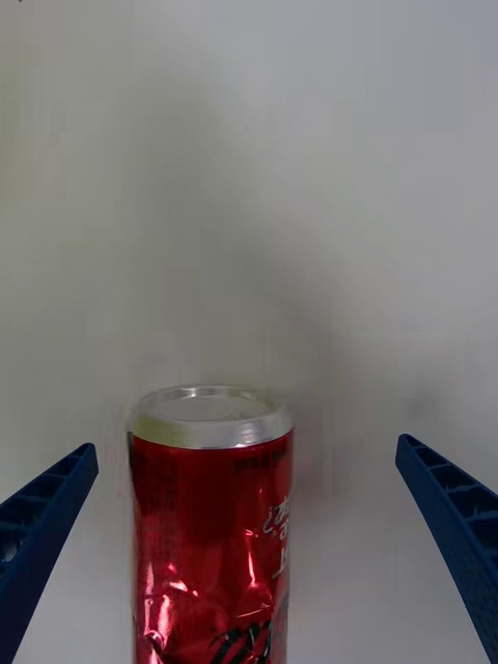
Q1. From the camera, how far is the spot at pixel (x=476, y=206), in millimetres? Answer in JSON.
A1. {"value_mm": 141}

Q2. distance from camera to the spot at pixel (x=422, y=382), in millimetres? Answer in JSON.
A2. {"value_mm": 149}

Q3. how far is it the red can near (x=213, y=530) to the spot at pixel (x=326, y=265)
Report lengths in millimetres. Answer in JSON.
A3. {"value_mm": 95}

Q4. Please verify whether the lens is less than 74 millimeters from the red can near (x=213, y=530). Answer in JSON.
A4. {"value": false}

Q5. Find the distance between the spot at pixel (x=127, y=465) and the camera. Report lengths in millimetres. Answer in JSON.
A5. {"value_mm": 163}

Q6. From this vantage point, how far off is the spot at pixel (x=412, y=556), in millimetres? Answer in JSON.
A6. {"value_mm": 156}

